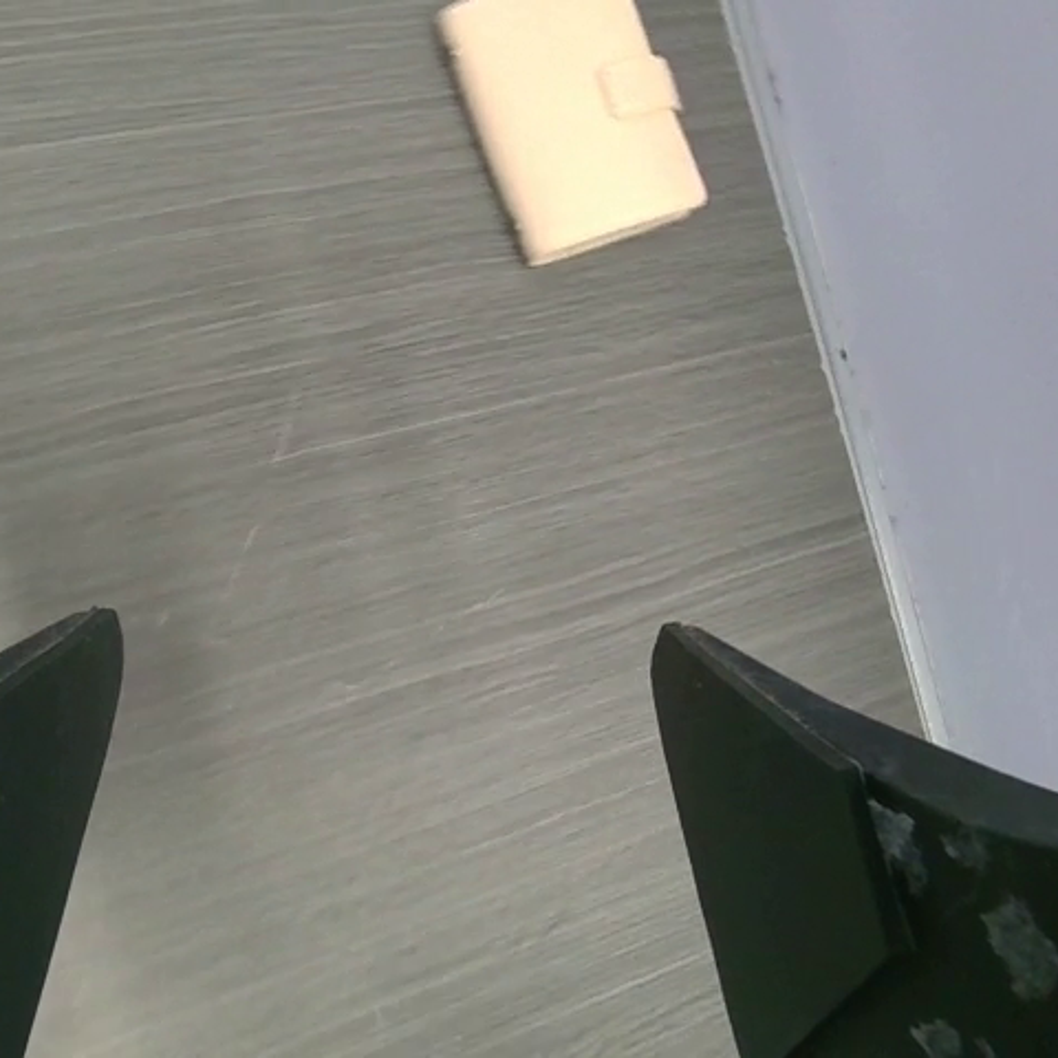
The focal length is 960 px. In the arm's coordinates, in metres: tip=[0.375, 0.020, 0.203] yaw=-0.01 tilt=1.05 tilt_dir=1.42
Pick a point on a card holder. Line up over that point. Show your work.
Card holder: at (574, 122)
Where the gripper would land: (255, 663)
Offset right in the image ~ 0.115 m
Offset up in the image ~ 0.209 m
Image right, in the arm's axes = (cos(yaw), sin(yaw)) = (cos(-0.01), sin(-0.01)) = (1.000, -0.010)
Image up, in the arm's axes = (-sin(yaw), cos(yaw)) = (0.010, 1.000)
Move = offset right * image right + offset up * image up = 0.115 * (1.000, -0.010) + 0.209 * (0.010, 1.000) = (0.117, 0.208) m
Goal = tip + move = (0.375, 0.020) + (0.117, 0.208) = (0.492, 0.228) m
Length of the move = sqrt(0.117**2 + 0.208**2) = 0.239 m
Lined up before moving (within 0.02 m)? 0.239 >= 0.02, so no
